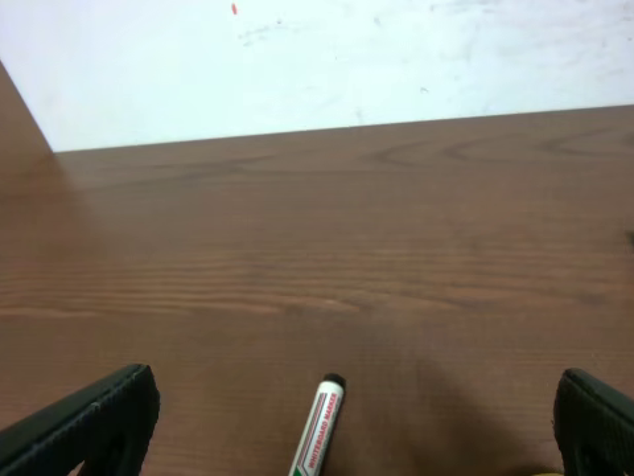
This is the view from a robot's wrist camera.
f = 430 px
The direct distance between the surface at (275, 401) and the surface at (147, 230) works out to 27 centimeters.
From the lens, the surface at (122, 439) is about 9 centimeters away.
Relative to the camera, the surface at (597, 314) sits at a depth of 28 centimeters.
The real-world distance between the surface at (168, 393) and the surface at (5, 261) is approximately 30 centimeters.
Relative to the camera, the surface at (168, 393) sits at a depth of 30 centimeters.
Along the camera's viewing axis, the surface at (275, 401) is 28 centimeters out.
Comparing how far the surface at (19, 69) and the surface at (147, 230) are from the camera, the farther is the surface at (19, 69).
